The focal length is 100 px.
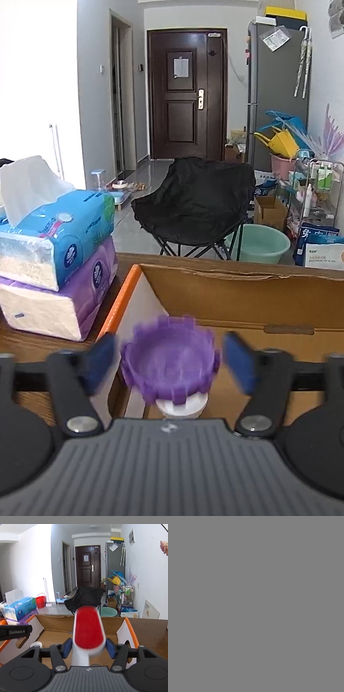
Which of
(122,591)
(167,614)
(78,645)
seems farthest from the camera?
(122,591)

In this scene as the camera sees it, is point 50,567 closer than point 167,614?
No

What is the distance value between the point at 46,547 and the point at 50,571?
763mm

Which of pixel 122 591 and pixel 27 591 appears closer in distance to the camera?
pixel 122 591

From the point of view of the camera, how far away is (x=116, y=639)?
0.947ft

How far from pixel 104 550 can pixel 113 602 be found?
3108 mm

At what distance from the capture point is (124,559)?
7.700 ft

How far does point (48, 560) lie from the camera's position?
7.518ft

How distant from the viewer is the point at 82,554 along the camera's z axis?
160.20 inches

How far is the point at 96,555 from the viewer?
396.2 centimetres

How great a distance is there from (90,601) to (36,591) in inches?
79.71

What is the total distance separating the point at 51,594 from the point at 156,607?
2.576 m

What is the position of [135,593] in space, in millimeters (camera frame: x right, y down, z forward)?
(968, -289, 1614)

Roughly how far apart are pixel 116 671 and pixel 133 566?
2.131 metres

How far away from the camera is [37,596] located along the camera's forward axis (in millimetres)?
2790

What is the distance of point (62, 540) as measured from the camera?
8.945ft

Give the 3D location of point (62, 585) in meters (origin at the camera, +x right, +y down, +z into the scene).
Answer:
(-0.745, -0.795, 3.261)

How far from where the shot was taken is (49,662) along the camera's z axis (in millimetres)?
220

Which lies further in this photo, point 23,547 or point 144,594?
point 23,547

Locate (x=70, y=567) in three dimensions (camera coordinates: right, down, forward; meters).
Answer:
(-0.566, -1.704, 3.726)

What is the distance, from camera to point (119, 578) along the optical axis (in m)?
2.240

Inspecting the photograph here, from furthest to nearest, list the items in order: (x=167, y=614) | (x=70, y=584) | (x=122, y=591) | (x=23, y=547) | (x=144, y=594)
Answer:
(x=70, y=584) > (x=23, y=547) > (x=122, y=591) > (x=144, y=594) > (x=167, y=614)

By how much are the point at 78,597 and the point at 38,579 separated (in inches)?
67.59
